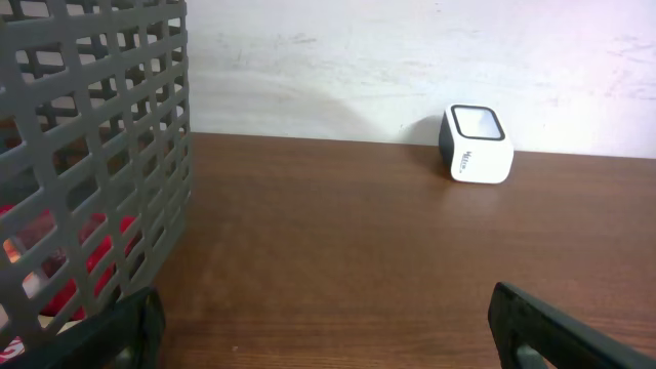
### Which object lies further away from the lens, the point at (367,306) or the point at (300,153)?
The point at (300,153).

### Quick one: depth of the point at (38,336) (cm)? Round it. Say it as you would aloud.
Fifteen centimetres.

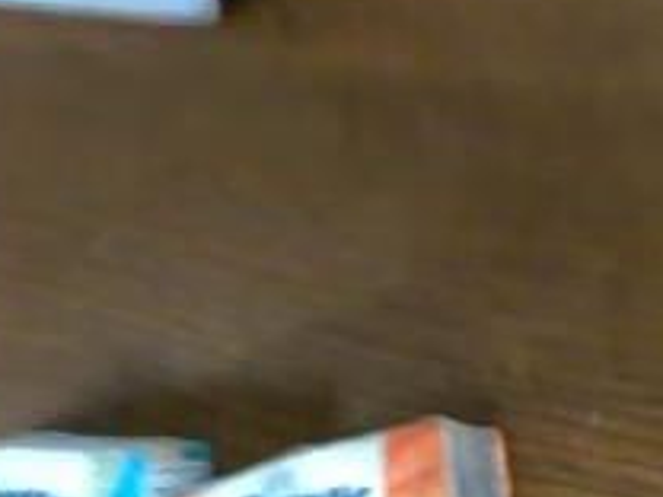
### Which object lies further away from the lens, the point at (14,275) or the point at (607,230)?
The point at (14,275).

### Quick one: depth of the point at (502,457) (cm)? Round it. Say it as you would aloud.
Eighteen centimetres.

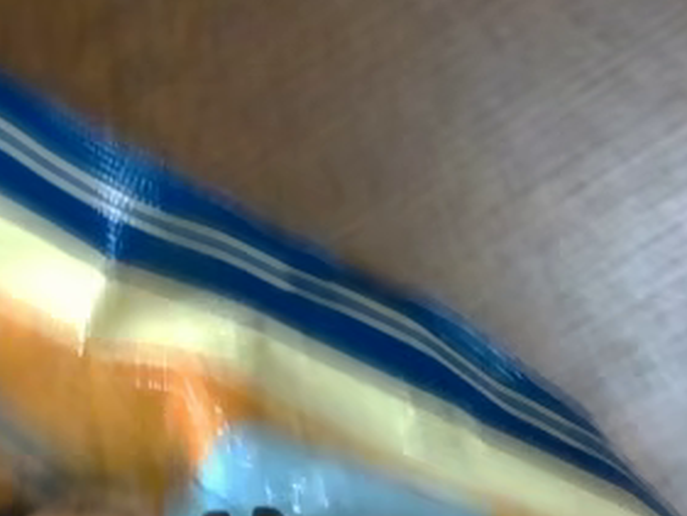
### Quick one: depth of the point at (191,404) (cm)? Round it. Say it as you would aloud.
Ten centimetres.

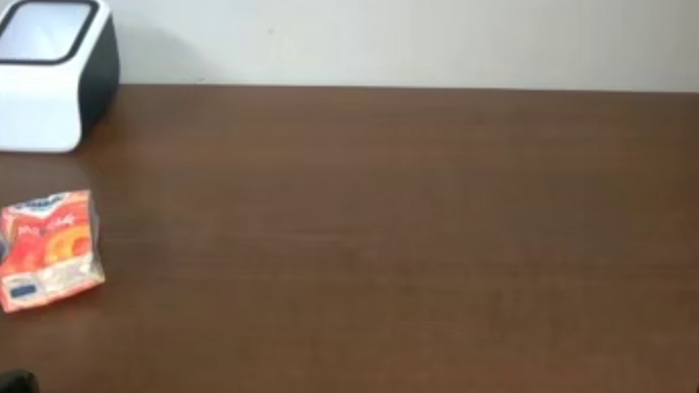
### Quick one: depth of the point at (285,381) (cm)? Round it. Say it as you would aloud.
Thirty-two centimetres.

